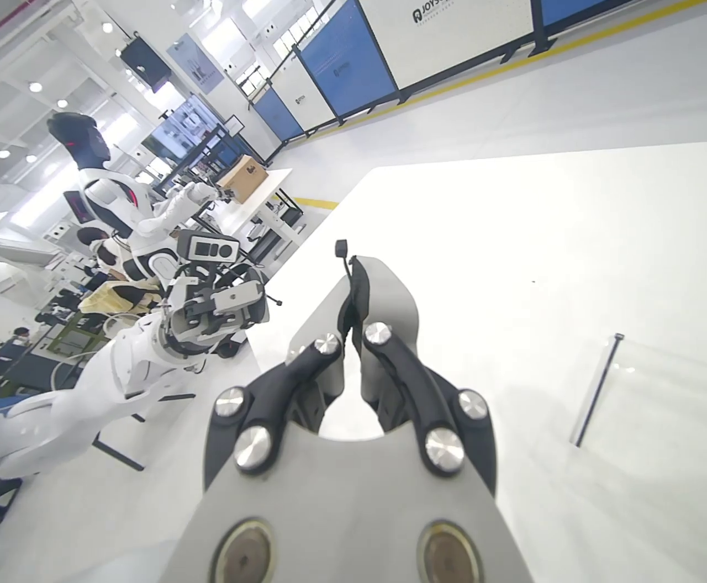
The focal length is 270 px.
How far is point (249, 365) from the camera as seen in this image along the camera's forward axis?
1.759 meters

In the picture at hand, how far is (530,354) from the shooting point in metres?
0.253

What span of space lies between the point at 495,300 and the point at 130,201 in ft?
5.792

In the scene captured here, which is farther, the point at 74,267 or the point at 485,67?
the point at 74,267

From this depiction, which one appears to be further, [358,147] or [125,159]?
[125,159]

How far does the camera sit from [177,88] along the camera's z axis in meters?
4.053

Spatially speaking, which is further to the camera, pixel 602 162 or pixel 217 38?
pixel 217 38

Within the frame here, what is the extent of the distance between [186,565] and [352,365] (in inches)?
13.14

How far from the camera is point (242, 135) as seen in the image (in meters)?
4.364

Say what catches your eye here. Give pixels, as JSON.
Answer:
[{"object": "thin black strip", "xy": [275, 299]}, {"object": "loose tie", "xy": [596, 392]}, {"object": "zip tie", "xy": [341, 249]}]

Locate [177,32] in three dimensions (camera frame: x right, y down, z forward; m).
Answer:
(-2.703, -3.721, 3.671)

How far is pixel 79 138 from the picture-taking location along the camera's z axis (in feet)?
4.128

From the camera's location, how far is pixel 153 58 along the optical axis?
149.58 inches

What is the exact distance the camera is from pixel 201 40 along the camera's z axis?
4.040m

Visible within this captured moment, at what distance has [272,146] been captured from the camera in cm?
461.8

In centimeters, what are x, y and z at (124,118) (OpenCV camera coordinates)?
(-392.8, -272.2, 413.5)

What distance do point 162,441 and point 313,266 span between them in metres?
2.171

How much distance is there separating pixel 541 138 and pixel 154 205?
219.3cm
